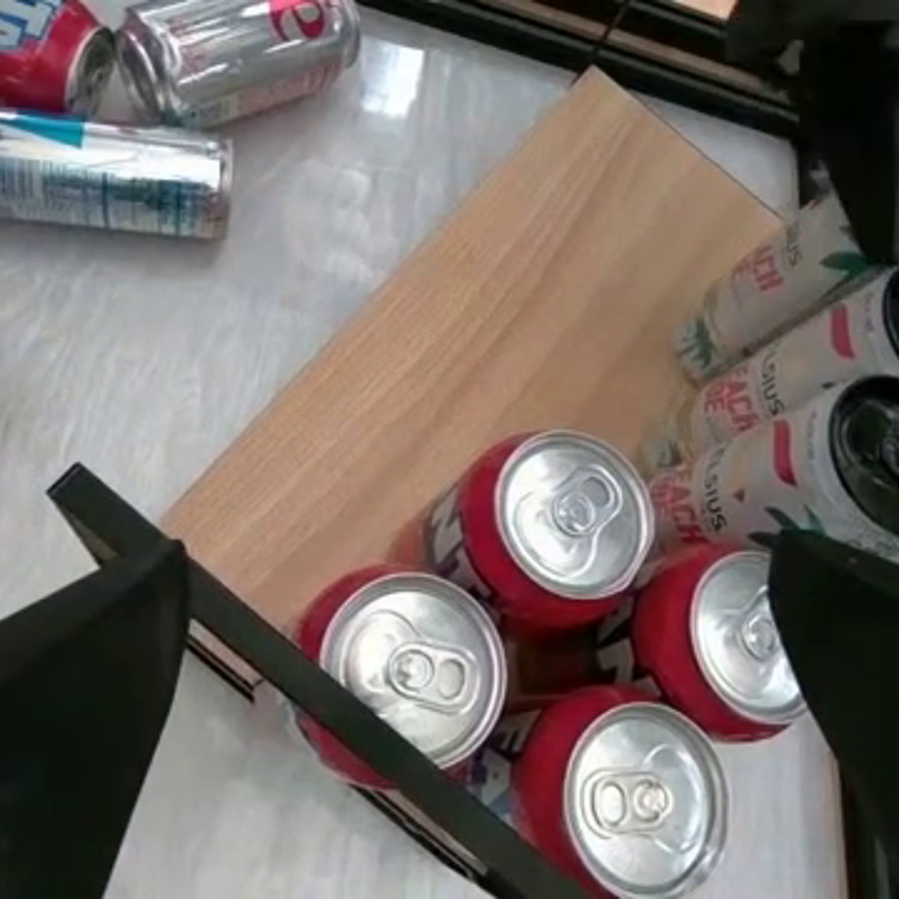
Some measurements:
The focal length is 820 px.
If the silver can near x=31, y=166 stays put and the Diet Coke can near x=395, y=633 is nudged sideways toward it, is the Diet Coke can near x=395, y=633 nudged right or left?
left
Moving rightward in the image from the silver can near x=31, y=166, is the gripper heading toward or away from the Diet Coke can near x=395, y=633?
toward
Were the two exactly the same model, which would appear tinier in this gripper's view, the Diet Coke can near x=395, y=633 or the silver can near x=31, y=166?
the silver can
